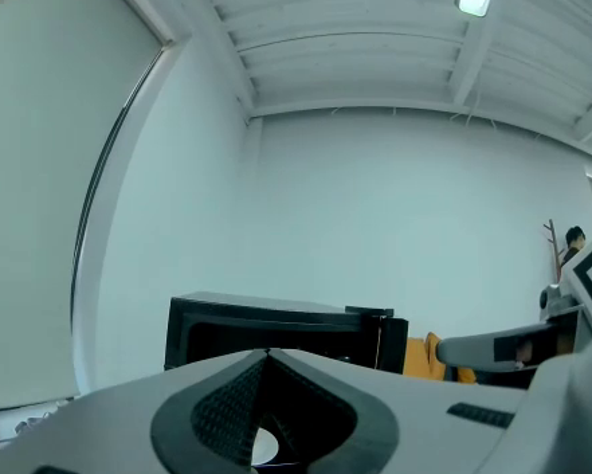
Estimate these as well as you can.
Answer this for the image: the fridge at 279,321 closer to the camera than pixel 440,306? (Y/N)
Y

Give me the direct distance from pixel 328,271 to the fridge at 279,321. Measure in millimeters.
1210 mm

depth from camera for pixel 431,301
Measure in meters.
1.326 m

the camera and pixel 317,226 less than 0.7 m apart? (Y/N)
N

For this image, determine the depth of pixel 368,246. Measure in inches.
58.8 in

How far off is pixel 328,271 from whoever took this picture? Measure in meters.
1.476 m

